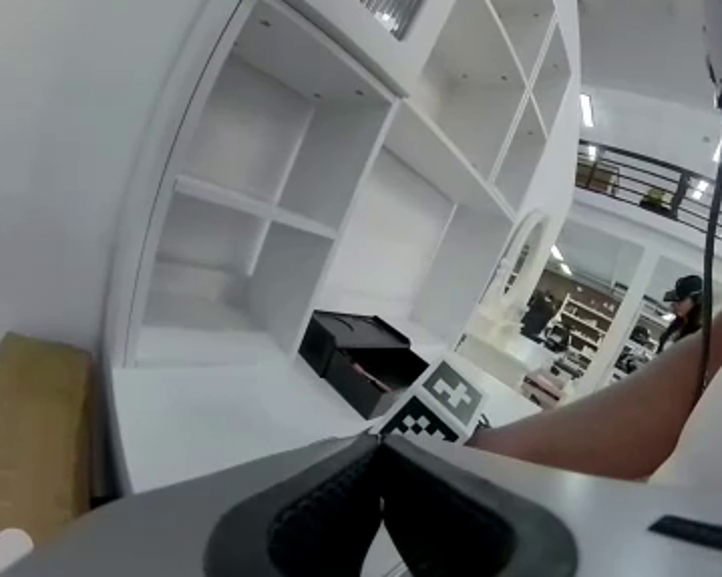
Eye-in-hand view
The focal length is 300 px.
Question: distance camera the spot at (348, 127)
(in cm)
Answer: 51.1 centimeters

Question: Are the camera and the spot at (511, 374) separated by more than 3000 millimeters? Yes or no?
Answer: no

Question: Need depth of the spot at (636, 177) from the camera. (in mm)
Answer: 3331 millimeters

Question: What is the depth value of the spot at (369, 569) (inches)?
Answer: 9.0 inches

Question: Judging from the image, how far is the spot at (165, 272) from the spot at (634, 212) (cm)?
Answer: 499.6 centimeters

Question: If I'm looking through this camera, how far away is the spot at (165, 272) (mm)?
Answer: 548 millimeters

